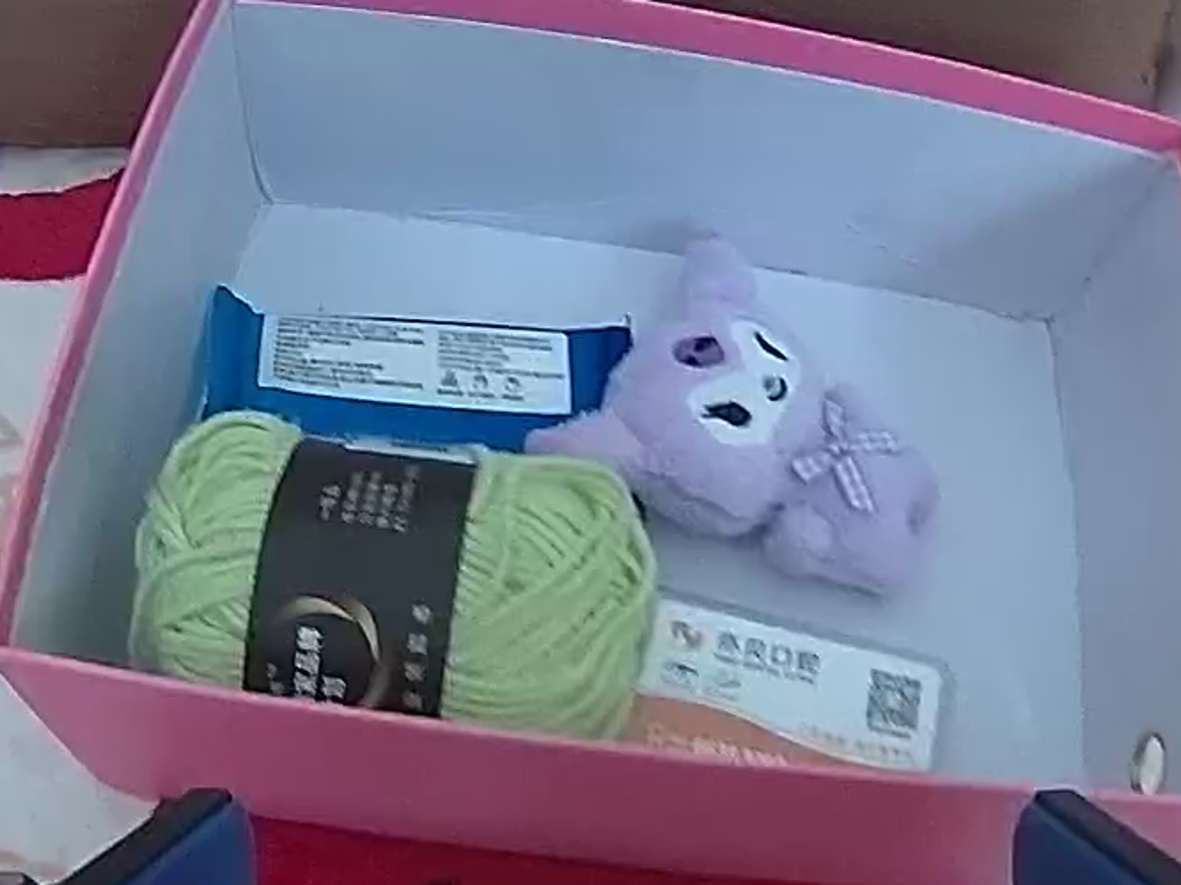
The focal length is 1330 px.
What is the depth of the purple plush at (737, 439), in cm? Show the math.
Actual size ≈ 10.1 cm
Edge pixels: (632, 350), (903, 582)
Size in pixels = √((903 − 632)² + (582 − 350)²) = 357 px
Distance from the camera = focal length × actual size / size in pixels = 1330 × 10.1 / 357 = 37.6 cm
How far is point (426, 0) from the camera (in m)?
0.342
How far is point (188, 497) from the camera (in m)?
0.286
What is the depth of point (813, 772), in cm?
25.1
